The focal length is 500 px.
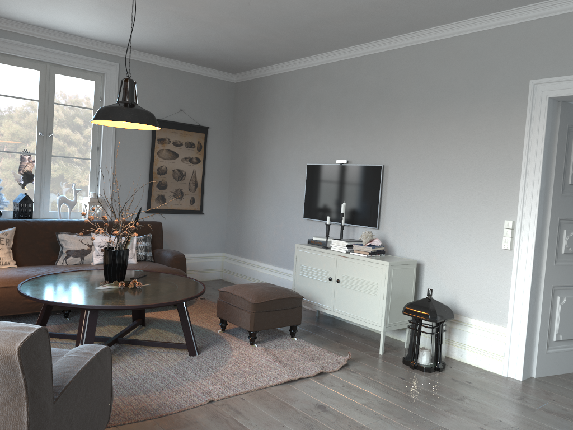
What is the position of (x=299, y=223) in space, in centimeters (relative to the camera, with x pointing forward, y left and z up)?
(559, -15, -13)

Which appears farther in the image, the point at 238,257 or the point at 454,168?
the point at 238,257

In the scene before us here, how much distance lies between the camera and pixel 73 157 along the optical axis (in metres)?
5.45

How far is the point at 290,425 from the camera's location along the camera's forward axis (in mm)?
2713

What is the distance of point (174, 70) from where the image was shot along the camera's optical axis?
6.08 metres

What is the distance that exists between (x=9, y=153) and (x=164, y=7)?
2287 mm

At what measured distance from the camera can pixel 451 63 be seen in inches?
164

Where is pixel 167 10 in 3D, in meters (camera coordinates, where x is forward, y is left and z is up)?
(4.27, 1.02, 1.73)

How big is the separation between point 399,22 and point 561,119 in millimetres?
1494

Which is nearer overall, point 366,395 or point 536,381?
point 366,395

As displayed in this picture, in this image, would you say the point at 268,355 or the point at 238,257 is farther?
the point at 238,257

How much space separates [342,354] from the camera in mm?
3952

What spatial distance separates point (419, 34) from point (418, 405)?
3.05 meters

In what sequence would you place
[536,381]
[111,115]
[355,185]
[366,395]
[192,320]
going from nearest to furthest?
[366,395]
[111,115]
[536,381]
[192,320]
[355,185]

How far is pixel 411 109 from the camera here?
447cm

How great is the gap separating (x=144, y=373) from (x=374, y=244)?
6.96 feet

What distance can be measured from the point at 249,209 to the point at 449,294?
296cm

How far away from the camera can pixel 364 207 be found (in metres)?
4.81

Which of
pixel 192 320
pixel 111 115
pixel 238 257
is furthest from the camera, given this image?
pixel 238 257

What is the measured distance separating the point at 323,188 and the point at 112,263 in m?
2.43

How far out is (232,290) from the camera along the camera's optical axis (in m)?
4.12

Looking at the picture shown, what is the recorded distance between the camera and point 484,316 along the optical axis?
12.8ft

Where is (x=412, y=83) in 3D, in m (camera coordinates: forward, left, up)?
(4.46, -1.14, 1.16)
